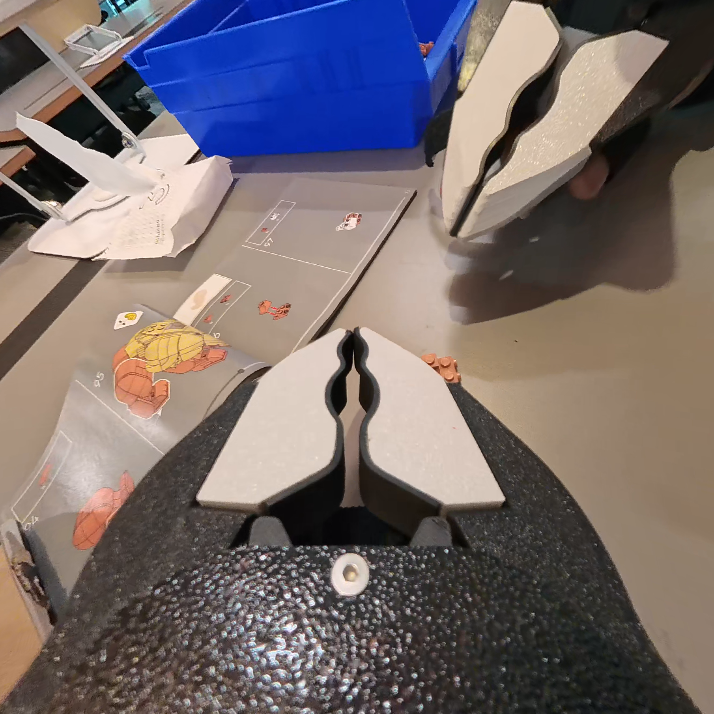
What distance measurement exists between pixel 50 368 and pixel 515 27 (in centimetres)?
37.8

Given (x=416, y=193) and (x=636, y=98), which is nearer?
(x=636, y=98)

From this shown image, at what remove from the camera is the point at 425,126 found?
0.269 m

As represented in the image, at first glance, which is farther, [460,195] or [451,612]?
[460,195]

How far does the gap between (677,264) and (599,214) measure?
5.2 centimetres

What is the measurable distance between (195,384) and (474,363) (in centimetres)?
14.8

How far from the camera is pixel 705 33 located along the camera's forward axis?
11.3 cm

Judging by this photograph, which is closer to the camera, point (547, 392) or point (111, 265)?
point (547, 392)

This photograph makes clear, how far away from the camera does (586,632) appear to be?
44 mm

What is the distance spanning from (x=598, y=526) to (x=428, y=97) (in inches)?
11.60

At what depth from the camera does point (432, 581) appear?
1.90 inches

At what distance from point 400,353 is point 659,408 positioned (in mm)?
123

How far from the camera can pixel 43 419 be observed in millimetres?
235

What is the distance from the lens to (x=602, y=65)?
0.123 meters

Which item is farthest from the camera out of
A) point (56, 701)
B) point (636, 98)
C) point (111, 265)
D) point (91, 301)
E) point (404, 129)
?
point (111, 265)

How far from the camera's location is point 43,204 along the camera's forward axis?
0.366 metres

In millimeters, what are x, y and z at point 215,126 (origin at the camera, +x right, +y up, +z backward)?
(-149, 244, -337)

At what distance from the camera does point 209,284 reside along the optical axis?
0.255 m

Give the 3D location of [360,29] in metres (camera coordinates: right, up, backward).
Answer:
(0.003, 0.223, -0.218)

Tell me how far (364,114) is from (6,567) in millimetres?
394

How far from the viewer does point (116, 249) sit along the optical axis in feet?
1.015

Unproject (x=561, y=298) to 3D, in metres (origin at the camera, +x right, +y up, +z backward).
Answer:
(0.114, 0.032, -0.177)

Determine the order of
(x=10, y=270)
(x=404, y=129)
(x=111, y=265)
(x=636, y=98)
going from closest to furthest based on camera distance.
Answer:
(x=636, y=98) < (x=404, y=129) < (x=111, y=265) < (x=10, y=270)
